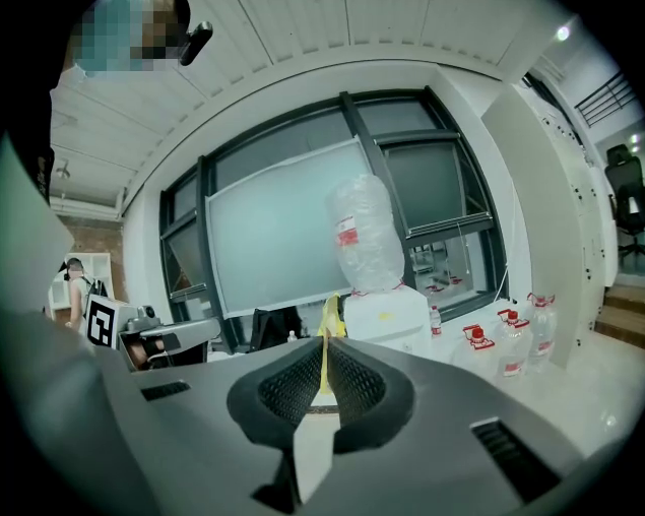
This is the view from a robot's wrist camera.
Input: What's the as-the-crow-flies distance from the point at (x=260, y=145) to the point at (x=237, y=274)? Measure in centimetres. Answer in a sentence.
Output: The real-world distance between the point at (x=260, y=145) and the point at (x=237, y=274) is approximately 142.9 cm.
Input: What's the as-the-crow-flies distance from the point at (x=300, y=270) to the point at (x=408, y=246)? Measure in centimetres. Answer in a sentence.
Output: The real-world distance between the point at (x=300, y=270) and the point at (x=408, y=246) is approximately 89.4 cm.
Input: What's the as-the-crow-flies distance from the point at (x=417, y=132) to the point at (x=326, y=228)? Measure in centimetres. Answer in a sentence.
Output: The real-world distance between the point at (x=417, y=132) and the point at (x=326, y=228) is approximately 126.1 cm.
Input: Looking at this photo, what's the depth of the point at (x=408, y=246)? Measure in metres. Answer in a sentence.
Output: The estimated depth of the point at (x=408, y=246) from the camera is 1.074 m.
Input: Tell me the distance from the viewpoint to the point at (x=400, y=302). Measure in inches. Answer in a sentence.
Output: The point at (x=400, y=302) is at a depth of 20.3 in.
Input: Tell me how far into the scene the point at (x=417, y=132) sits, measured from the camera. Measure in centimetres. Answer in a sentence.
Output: The z-distance from the camera to the point at (x=417, y=132) is 104.9 cm.
